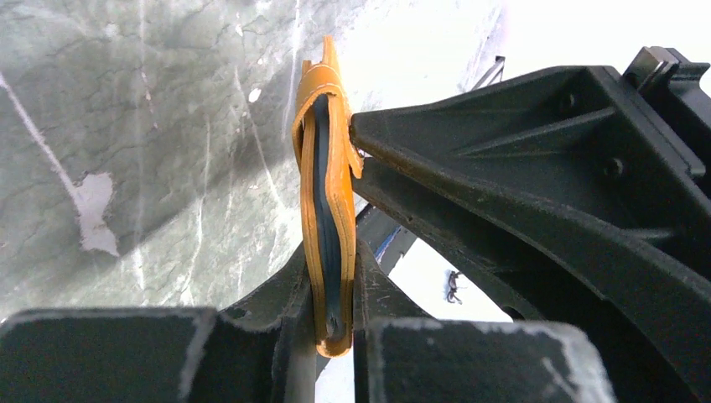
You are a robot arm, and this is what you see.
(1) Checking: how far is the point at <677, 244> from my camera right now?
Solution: 8.9 centimetres
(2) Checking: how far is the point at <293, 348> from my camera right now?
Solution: 6.6 centimetres
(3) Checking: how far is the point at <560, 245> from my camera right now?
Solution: 9.3 centimetres
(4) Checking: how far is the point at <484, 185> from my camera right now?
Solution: 10.2 centimetres
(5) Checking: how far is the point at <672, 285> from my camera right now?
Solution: 7.5 centimetres
